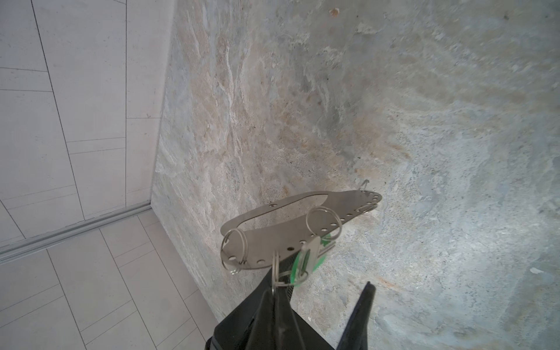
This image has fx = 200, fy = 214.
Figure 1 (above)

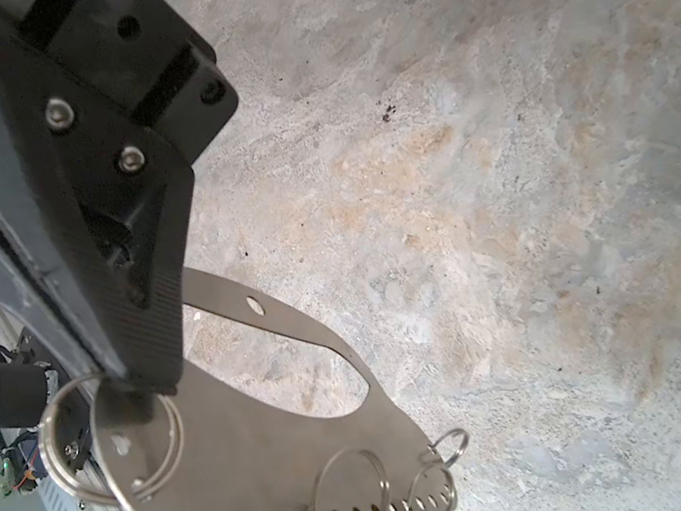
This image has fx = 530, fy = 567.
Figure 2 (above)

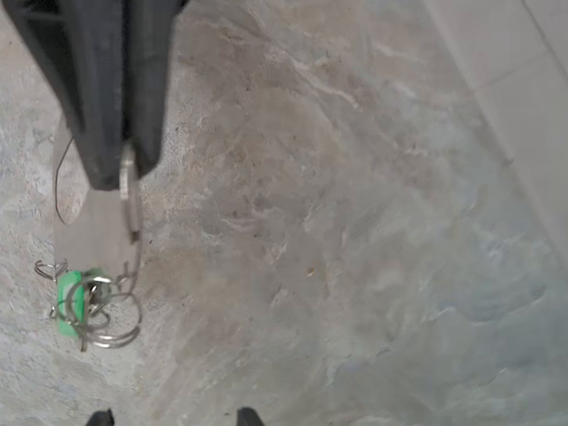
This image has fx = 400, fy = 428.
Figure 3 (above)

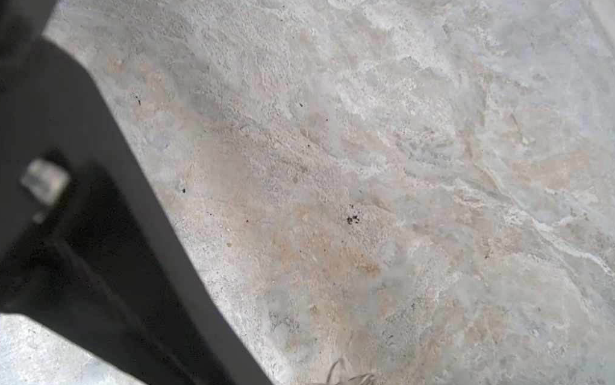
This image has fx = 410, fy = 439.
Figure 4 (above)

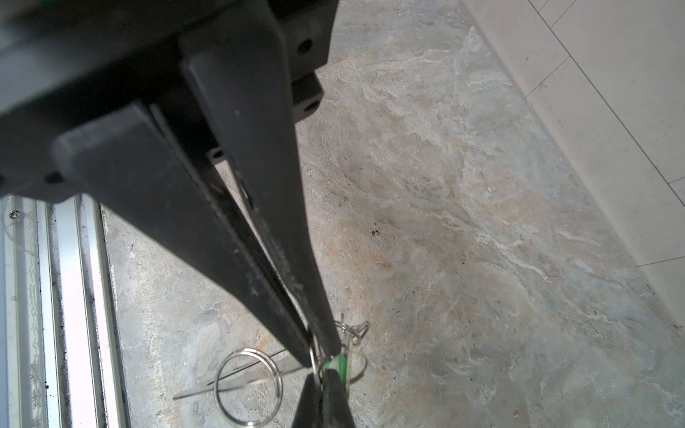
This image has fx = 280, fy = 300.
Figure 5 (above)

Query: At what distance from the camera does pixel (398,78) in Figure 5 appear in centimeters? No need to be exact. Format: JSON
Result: {"value_cm": 51}
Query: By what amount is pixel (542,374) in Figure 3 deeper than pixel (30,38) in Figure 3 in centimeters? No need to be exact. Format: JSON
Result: {"value_cm": 42}
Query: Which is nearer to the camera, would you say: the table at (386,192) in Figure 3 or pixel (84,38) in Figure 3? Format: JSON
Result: {"value": "pixel (84,38) in Figure 3"}
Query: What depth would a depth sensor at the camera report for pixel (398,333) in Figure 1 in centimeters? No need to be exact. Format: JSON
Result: {"value_cm": 27}
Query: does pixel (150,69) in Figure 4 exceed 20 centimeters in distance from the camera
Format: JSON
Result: {"value": true}
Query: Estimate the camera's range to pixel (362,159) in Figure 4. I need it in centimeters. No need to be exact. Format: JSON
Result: {"value_cm": 39}
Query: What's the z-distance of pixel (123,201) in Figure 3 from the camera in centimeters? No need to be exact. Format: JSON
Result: {"value_cm": 10}
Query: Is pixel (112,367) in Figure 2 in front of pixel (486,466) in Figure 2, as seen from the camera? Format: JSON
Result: {"value": true}
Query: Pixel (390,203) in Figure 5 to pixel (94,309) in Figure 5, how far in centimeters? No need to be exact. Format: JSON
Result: {"value_cm": 38}
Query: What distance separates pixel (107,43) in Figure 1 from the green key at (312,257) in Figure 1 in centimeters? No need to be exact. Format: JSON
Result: {"value_cm": 52}
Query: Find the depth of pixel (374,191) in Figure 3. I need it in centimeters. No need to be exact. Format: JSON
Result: {"value_cm": 46}
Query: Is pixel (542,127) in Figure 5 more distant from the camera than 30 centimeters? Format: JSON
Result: {"value": true}
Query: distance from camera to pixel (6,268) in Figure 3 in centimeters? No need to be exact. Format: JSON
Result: {"value_cm": 26}
